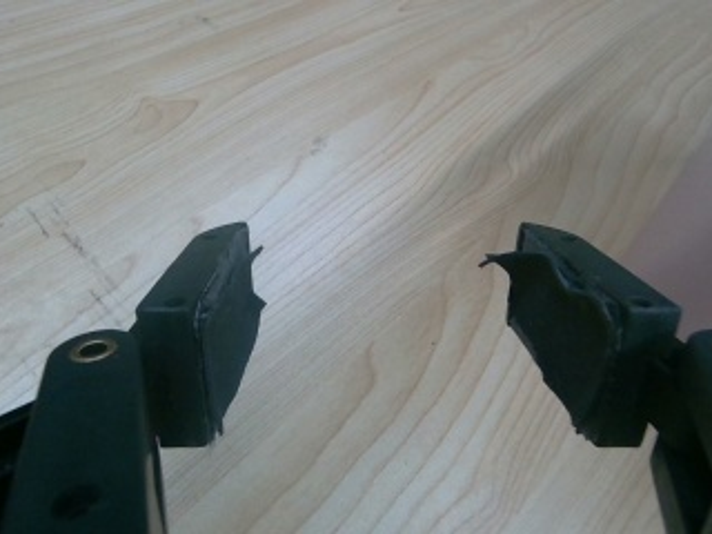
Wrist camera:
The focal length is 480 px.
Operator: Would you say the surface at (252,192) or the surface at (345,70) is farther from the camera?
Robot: the surface at (345,70)
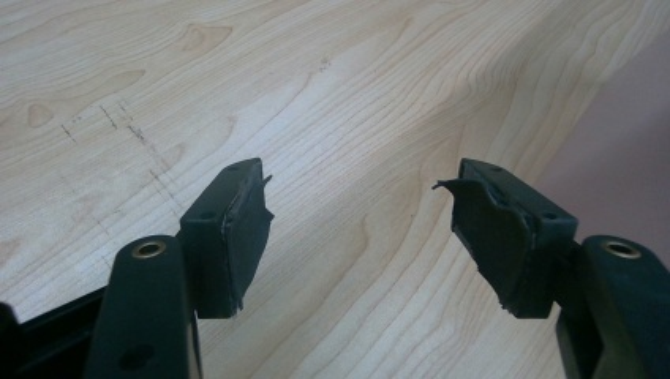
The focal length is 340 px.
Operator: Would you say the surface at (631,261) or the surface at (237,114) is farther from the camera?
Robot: the surface at (237,114)
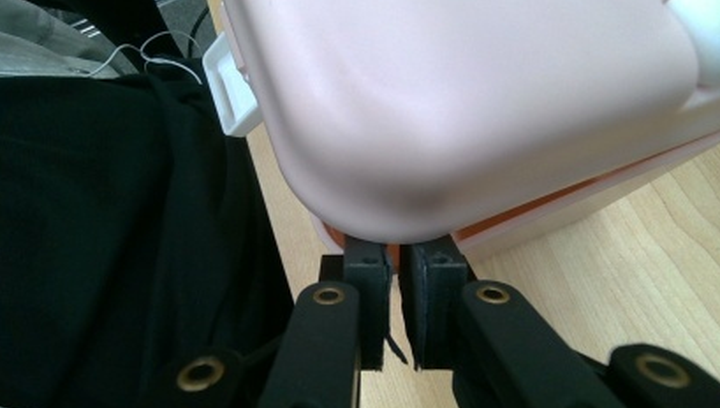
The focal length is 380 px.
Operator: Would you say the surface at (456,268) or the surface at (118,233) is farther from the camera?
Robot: the surface at (118,233)
